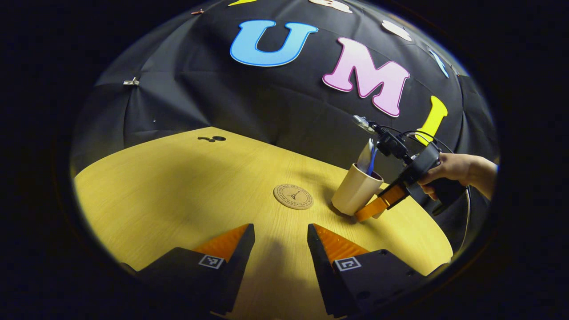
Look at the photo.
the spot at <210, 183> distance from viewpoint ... 24.7 cm
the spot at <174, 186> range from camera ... 19.8 cm
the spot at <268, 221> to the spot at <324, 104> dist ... 46.3 cm
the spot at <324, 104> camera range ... 46.5 cm
